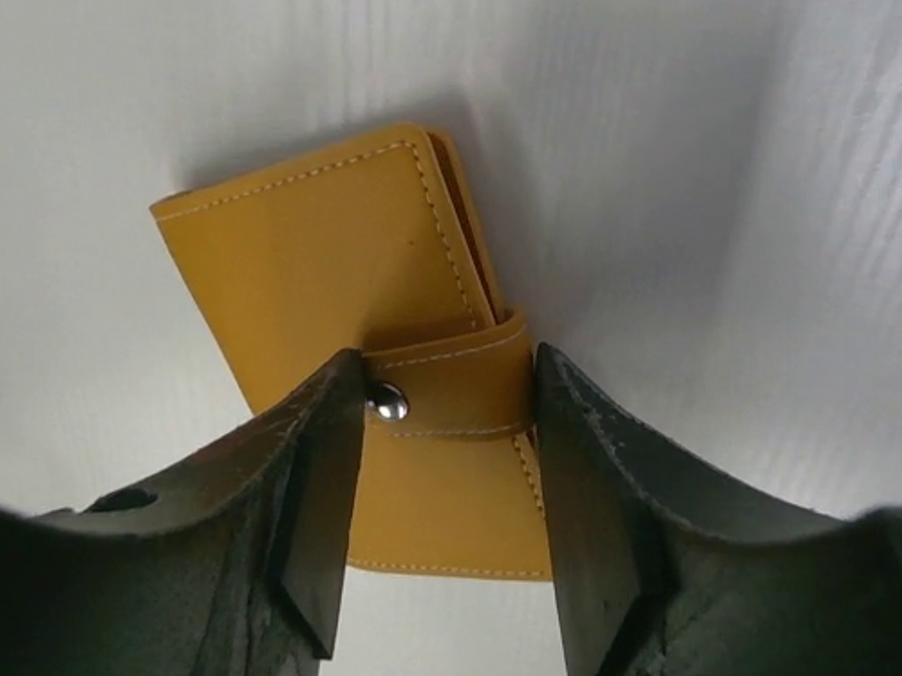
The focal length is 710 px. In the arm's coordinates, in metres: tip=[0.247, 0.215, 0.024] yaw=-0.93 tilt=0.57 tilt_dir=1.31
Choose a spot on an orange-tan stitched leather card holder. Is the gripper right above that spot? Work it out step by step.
Orange-tan stitched leather card holder: pixel (320, 252)
Spot straight below the gripper: (450, 362)
Error right in the image: about -0.027 m
Error up in the image: about 0.023 m
Image right, in the arm's axes = (cos(yaw), sin(yaw)) = (cos(-0.93), sin(-0.93)) = (0.598, -0.802)
Image up, in the arm's axes = (-sin(yaw), cos(yaw)) = (0.802, 0.598)
Move = error right * image right + error up * image up = -0.027 * (0.598, -0.802) + 0.023 * (0.802, 0.598) = (0.002, 0.035) m
Target = tip + move = (0.247, 0.215) + (0.002, 0.035) = (0.249, 0.250) m
Length of the move = sqrt(0.002^2 + 0.035^2) = 0.035 m
Lined up (within 0.02 m)? 0.035 >= 0.02, so no
